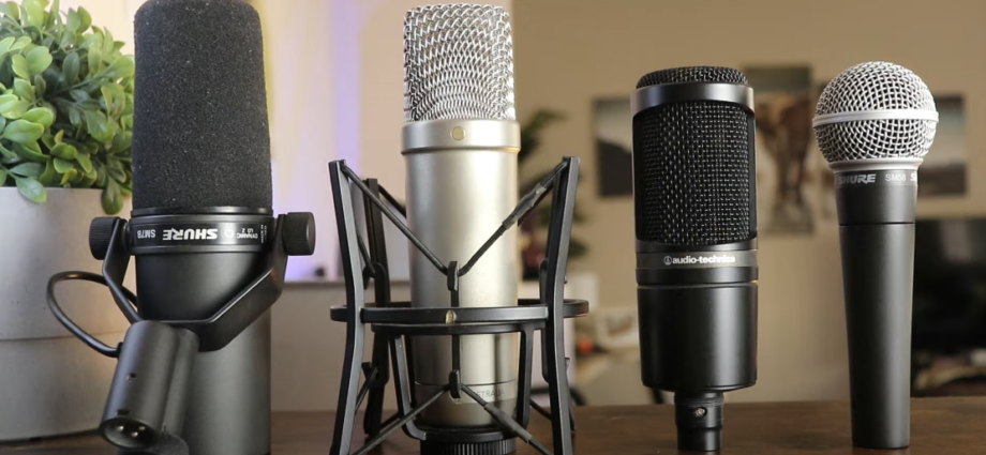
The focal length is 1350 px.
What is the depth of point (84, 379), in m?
0.648
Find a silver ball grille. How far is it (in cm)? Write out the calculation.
Pixel: (878, 102)
Opposite edges: (816, 120), (935, 108)
Size in pixels = sqrt((935 - 816)^2 + (120 - 108)^2) = 120 px
Actual size: about 5.1 cm
Distance = focal length * actual size / size in pixels = 1350 * 5.1 / 120 = 57.4 cm
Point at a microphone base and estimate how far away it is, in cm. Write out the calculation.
Pixel: (699, 421)
Opposite edges: (696, 393), (702, 451)
Size in pixels = sqrt((702 - 696)^2 + (451 - 393)^2) = 58 px
Actual size: about 2.4 cm
Distance = focal length * actual size / size in pixels = 1350 * 2.4 / 58 = 55.9 cm
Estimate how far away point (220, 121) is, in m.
0.558
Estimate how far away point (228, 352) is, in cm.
55.8
